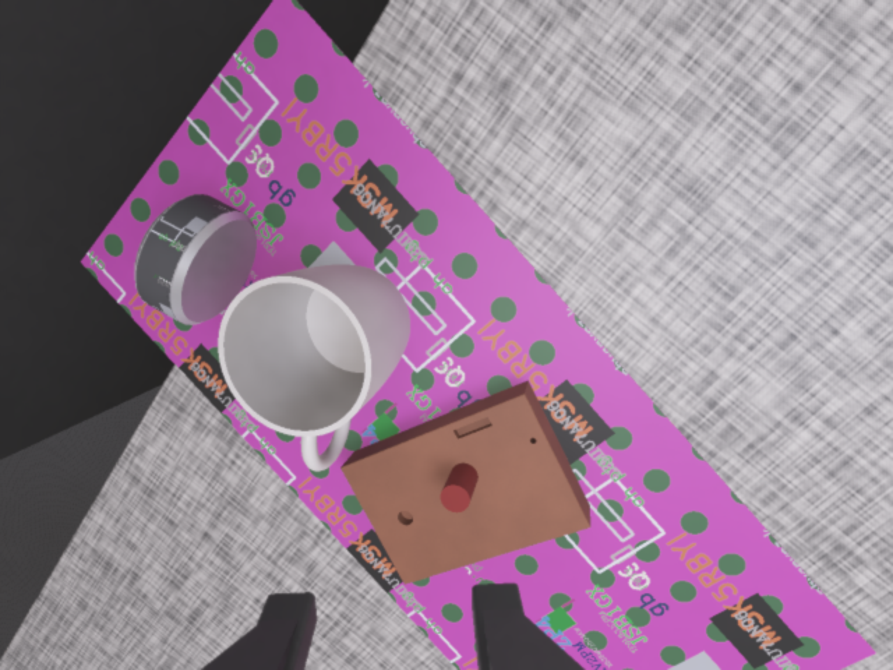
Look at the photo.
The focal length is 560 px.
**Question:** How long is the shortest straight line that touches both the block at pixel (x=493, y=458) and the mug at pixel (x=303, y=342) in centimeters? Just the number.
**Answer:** 2

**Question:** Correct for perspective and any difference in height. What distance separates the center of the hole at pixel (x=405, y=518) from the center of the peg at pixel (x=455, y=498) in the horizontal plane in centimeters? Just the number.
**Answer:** 6

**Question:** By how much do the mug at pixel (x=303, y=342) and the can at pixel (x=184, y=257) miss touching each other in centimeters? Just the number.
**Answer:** 4

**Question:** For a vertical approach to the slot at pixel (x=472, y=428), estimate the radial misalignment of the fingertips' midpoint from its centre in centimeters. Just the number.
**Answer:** 8

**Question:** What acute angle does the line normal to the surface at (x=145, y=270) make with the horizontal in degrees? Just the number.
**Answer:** 84

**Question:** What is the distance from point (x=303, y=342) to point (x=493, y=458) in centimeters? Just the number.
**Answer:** 16

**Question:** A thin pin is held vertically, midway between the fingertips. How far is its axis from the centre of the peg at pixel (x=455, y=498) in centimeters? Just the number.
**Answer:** 12

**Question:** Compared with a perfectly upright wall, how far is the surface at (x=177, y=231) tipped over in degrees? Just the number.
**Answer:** 53

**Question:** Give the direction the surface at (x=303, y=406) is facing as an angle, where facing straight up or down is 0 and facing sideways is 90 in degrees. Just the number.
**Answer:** 89

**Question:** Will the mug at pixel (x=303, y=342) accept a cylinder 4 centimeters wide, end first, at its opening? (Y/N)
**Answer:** Y

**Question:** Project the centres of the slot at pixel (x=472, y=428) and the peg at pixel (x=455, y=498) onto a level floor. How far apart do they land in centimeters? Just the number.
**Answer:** 4

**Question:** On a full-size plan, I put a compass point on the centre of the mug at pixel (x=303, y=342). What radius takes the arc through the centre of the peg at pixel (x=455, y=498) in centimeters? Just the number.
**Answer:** 13

